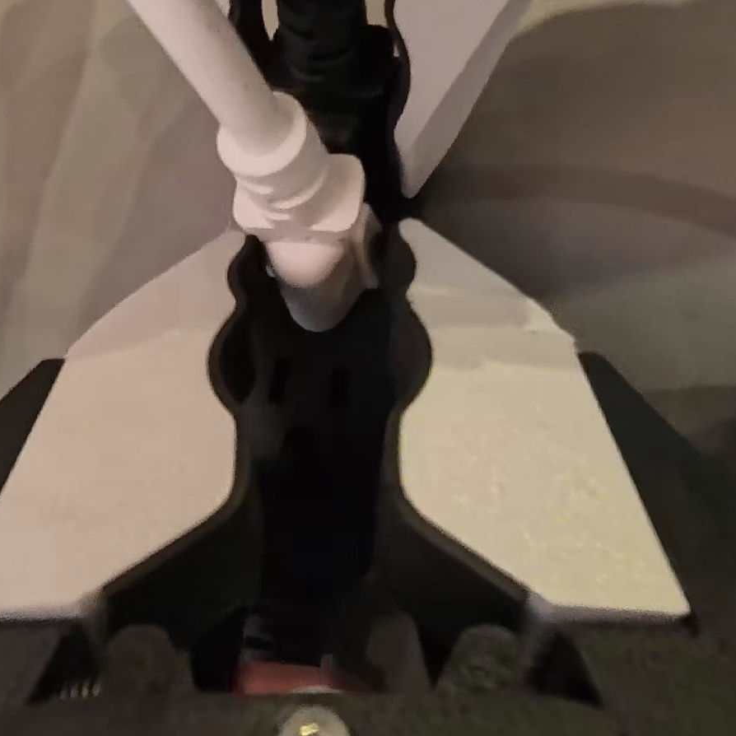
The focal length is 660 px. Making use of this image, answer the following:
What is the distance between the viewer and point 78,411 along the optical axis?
0.268 feet

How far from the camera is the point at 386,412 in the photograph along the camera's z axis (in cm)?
14.3

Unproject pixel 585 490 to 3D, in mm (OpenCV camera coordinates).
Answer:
(24, 13, 77)

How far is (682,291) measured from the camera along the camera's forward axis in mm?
162

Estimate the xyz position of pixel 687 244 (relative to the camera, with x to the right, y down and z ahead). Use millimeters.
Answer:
(76, -31, 163)

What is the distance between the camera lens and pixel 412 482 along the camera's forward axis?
77 mm

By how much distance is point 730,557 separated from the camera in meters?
0.072

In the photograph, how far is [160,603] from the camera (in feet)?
0.224

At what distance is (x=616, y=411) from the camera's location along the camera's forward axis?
0.087 m

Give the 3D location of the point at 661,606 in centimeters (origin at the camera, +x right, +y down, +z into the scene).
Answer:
(2.7, 2.2, 6.8)

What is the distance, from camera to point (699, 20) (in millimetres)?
169

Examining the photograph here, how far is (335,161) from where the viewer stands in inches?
4.23
